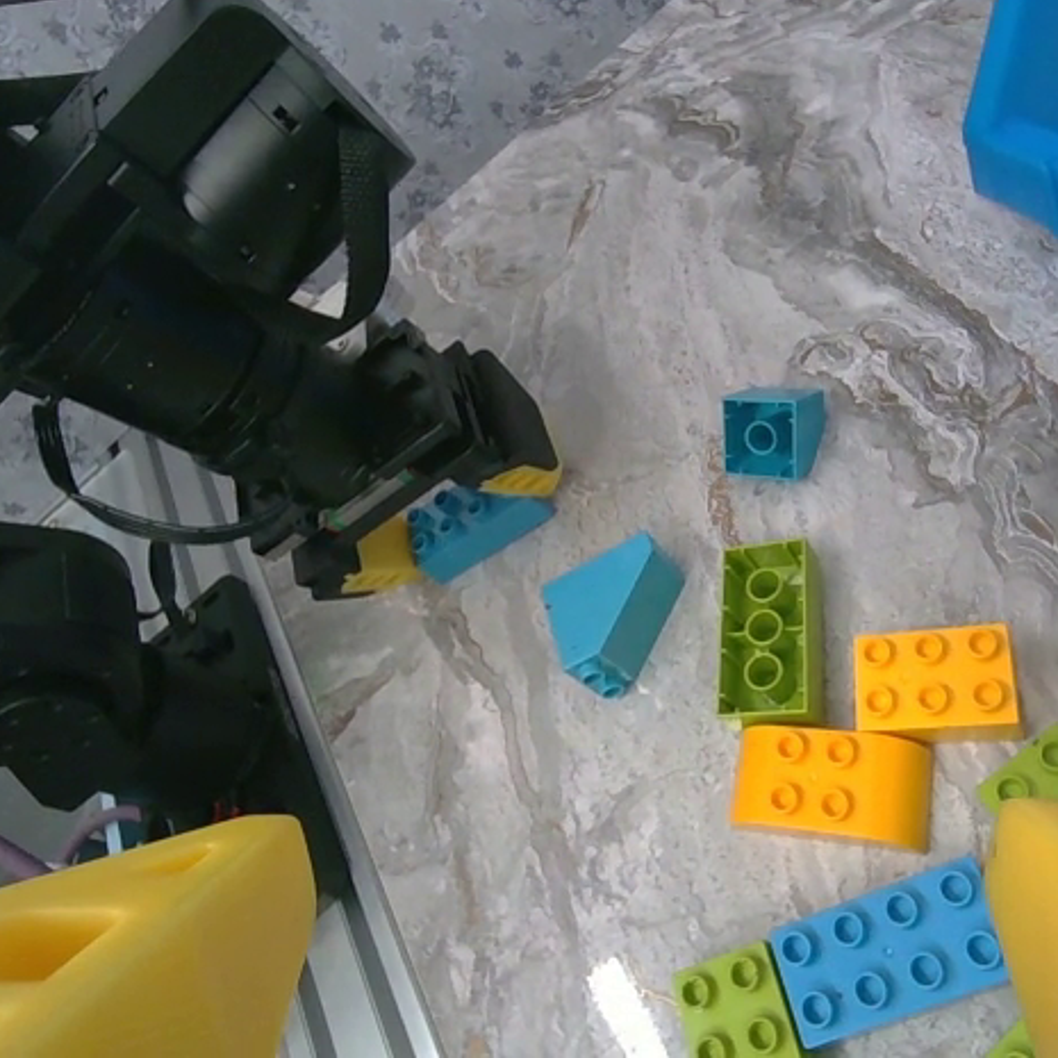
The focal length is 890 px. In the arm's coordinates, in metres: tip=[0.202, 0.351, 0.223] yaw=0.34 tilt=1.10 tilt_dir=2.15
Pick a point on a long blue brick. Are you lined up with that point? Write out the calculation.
Long blue brick: pixel (911, 949)
Going straight down, the gripper lands at: (951, 1011)
Offset right in the picture ≈ -0.008 m
Offset up in the picture ≈ 0.014 m
Picture right, in the arm's axes = (cos(yaw), sin(yaw)) = (cos(0.34), sin(0.34)) = (0.943, 0.333)
Picture up, in the arm's axes = (-sin(yaw), cos(yaw)) = (-0.333, 0.943)
Move = offset right · picture right + offset up · picture up = -0.008 · (0.943, 0.333) + 0.014 · (-0.333, 0.943) = (-0.012, 0.011) m
Goal = tip + move = (0.202, 0.351) + (-0.012, 0.011) = (0.190, 0.362) m
Distance to move = √((-0.012)² + 0.011²) = 0.016 m
Lined up (within 0.02 m)? 0.016 < 0.02, so yes
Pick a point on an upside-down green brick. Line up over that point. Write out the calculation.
Upside-down green brick: pixel (767, 629)
Going straight down, the gripper lands at: (951, 1011)
Offset right in the picture ≈ -0.039 m
Offset up in the picture ≈ 0.120 m
Picture right, in the arm's axes = (cos(yaw), sin(yaw)) = (cos(0.34), sin(0.34)) = (0.943, 0.333)
Picture up, in the arm's axes = (-sin(yaw), cos(yaw)) = (-0.333, 0.943)
Move = offset right · picture right + offset up · picture up = -0.039 · (0.943, 0.333) + 0.120 · (-0.333, 0.943) = (-0.077, 0.100) m
Goal = tip + move = (0.202, 0.351) + (-0.077, 0.100) = (0.125, 0.451) m
Distance to move = √((-0.077)² + 0.100²) = 0.126 m
Lined up before moving (within 0.02 m)? 0.126 ≥ 0.02, so no
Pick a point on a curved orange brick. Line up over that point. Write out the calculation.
Curved orange brick: pixel (831, 786)
Going straight down, the gripper lands at: (951, 1011)
Offset right in the picture ≈ -0.023 m
Offset up in the picture ≈ 0.062 m
Picture right, in the arm's axes = (cos(yaw), sin(yaw)) = (cos(0.34), sin(0.34)) = (0.943, 0.333)
Picture up, in the arm's axes = (-sin(yaw), cos(yaw)) = (-0.333, 0.943)
Move = offset right · picture right + offset up · picture up = -0.023 · (0.943, 0.333) + 0.062 · (-0.333, 0.943) = (-0.042, 0.051) m
Goal = tip + move = (0.202, 0.351) + (-0.042, 0.051) = (0.160, 0.402) m
Distance to move = √((-0.042)² + 0.051²) = 0.066 m
Lined up before moving (within 0.02 m)? 0.066 ≥ 0.02, so no
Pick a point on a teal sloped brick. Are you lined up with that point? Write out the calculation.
Teal sloped brick: pixel (615, 610)
Going straight down, the gripper lands at: (951, 1011)
Offset right in the picture ≈ -0.089 m
Offset up in the picture ≈ 0.131 m
Picture right, in the arm's axes = (cos(yaw), sin(yaw)) = (cos(0.34), sin(0.34)) = (0.943, 0.333)
Picture up, in the arm's axes = (-sin(yaw), cos(yaw)) = (-0.333, 0.943)
Move = offset right · picture right + offset up · picture up = -0.089 · (0.943, 0.333) + 0.131 · (-0.333, 0.943) = (-0.128, 0.094) m
Goal = tip + move = (0.202, 0.351) + (-0.128, 0.094) = (0.074, 0.445) m
Distance to move = √((-0.128)² + 0.094²) = 0.159 m
Lined up (within 0.02 m)? 0.159 ≥ 0.02, so no
